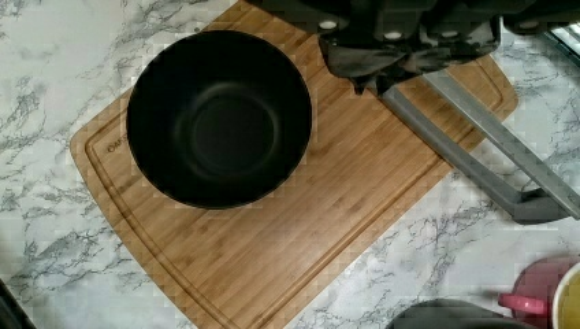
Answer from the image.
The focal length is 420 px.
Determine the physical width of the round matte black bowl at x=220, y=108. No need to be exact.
Looks like 168 mm.
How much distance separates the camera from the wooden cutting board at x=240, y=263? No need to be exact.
Somewhere near 423 mm.
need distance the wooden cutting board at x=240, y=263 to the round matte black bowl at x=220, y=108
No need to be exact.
I get 162 mm.
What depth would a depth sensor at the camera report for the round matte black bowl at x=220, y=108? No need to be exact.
450 mm or so.
